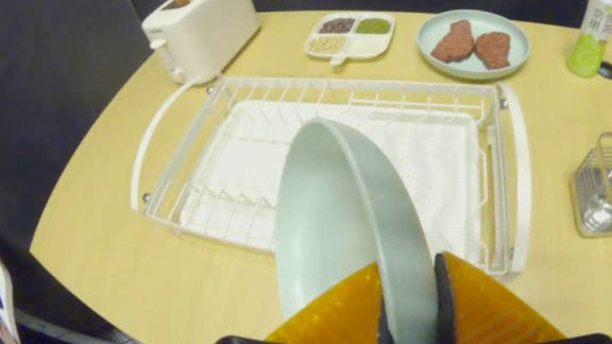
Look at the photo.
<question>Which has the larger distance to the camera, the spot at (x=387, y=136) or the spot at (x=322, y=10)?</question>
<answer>The spot at (x=322, y=10).</answer>
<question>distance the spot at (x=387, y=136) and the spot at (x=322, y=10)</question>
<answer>52.1 centimetres.</answer>
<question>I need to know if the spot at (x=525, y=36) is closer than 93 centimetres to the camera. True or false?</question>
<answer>True.</answer>
